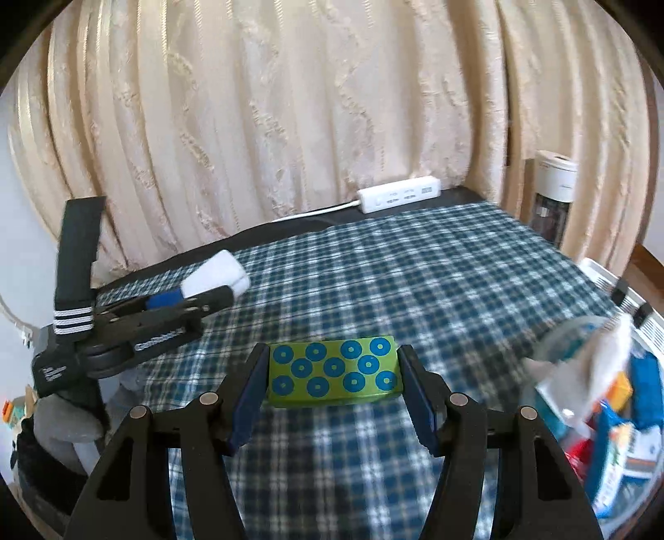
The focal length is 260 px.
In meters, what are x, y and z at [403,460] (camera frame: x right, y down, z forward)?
(0.055, 0.139, 0.159)

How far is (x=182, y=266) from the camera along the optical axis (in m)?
0.503

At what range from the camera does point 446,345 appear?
23.4cm

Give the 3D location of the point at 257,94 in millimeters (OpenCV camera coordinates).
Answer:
(-135, -336, 356)

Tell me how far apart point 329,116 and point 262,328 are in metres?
0.396

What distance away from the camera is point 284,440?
0.624ft

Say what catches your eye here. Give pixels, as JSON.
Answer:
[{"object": "packets", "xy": [623, 453]}]

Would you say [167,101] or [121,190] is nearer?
[167,101]

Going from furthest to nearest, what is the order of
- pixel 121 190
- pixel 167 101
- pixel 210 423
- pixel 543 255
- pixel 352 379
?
pixel 121 190 > pixel 167 101 > pixel 543 255 > pixel 352 379 > pixel 210 423

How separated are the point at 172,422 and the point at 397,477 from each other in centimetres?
16.8

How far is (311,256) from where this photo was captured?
1.373ft

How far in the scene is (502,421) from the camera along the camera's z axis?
0.204 feet

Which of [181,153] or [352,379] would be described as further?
[181,153]

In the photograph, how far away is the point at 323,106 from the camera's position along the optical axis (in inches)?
15.67

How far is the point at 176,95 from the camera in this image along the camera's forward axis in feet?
1.058

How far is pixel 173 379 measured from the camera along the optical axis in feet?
0.853

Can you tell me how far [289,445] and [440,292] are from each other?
0.237m

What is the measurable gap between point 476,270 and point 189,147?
0.549m
